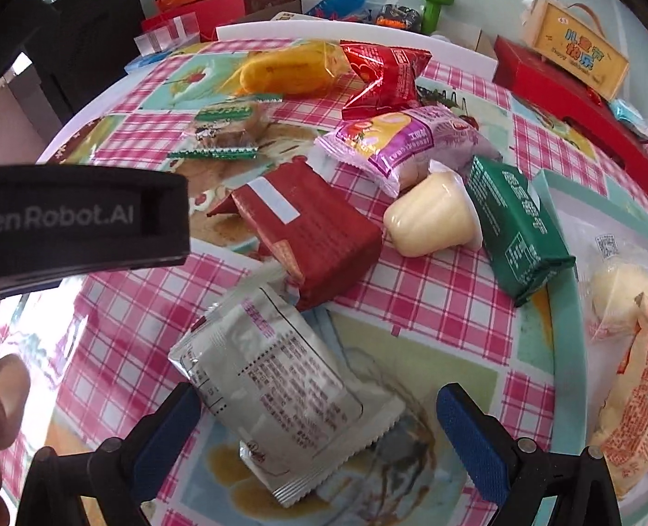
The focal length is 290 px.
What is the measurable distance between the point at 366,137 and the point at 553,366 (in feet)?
0.539

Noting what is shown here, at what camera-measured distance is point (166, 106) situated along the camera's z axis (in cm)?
23.2

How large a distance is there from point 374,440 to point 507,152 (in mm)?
236

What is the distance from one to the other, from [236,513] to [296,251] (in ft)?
0.391

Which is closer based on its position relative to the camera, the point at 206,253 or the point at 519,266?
the point at 519,266

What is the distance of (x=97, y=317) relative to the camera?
126 millimetres

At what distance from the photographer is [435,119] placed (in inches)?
5.70

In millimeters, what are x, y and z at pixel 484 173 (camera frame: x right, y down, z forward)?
(83, -49, 127)

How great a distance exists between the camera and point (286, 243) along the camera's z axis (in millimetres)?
118

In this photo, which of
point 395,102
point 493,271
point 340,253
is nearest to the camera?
point 340,253

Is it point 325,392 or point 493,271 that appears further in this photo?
point 493,271

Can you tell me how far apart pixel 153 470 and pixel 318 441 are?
0.199 ft

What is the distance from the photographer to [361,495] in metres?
0.087

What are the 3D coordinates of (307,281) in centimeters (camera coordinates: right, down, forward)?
(-0.6, 0.7, 11.2)

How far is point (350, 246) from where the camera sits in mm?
117

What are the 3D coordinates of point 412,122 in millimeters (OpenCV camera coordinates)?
(50, -82, 144)

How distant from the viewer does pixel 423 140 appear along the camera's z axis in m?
0.140

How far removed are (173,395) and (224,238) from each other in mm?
88

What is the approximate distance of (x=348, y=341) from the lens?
122 millimetres

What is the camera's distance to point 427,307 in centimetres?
13.0

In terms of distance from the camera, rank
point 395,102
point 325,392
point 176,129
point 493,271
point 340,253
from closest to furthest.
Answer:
point 325,392 < point 340,253 < point 493,271 < point 395,102 < point 176,129

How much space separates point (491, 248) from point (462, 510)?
0.434ft

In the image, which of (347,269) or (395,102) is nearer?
(347,269)
